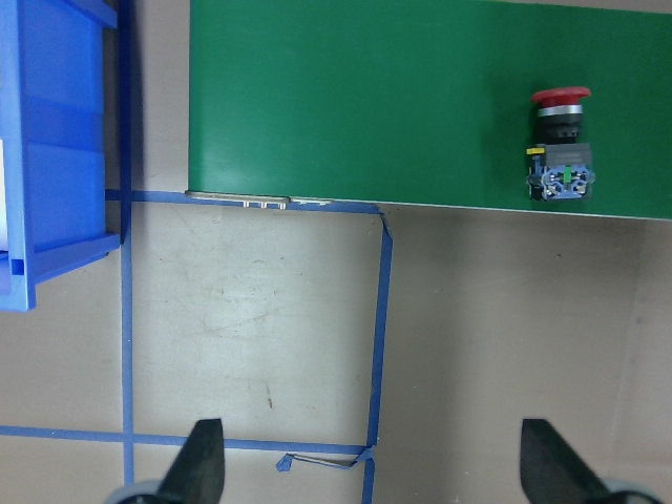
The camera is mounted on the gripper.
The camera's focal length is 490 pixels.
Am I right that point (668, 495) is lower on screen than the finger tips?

yes

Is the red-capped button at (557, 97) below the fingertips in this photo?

no

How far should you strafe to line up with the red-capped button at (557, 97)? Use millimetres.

right: 142

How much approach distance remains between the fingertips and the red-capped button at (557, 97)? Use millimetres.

207

